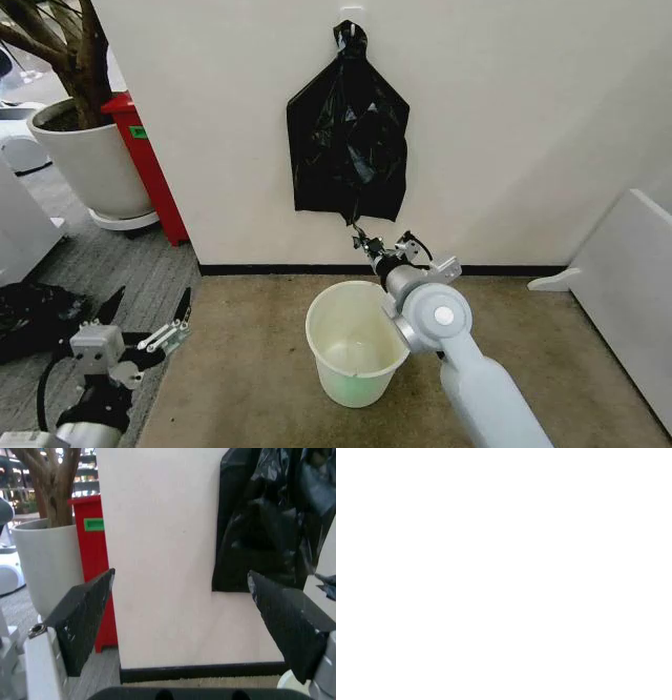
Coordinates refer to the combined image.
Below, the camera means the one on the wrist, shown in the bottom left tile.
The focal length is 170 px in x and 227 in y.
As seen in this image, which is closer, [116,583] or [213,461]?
[213,461]

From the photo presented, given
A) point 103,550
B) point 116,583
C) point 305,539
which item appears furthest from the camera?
point 103,550

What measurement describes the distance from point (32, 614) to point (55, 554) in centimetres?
66.2

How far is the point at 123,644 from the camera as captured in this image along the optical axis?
2.300 ft

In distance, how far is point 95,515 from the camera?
2.321ft

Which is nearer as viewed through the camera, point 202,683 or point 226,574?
point 226,574

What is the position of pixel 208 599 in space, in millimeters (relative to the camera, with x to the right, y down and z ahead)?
(158, 76, 652)

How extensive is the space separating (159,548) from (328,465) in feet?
1.524

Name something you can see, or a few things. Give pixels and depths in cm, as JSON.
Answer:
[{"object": "bag", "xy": [267, 516], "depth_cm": 43.4}]

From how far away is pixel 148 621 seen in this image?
676mm

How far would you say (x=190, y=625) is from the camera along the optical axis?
0.683 meters

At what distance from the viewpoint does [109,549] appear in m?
0.597

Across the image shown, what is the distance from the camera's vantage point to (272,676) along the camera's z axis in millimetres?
740

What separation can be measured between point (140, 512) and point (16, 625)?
1.106 meters

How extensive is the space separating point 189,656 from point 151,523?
445mm

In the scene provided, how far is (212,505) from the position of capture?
1.837 ft

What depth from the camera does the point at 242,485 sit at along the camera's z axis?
508mm

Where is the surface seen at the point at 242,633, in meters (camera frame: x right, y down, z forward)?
(0.305, 0.185, 0.696)
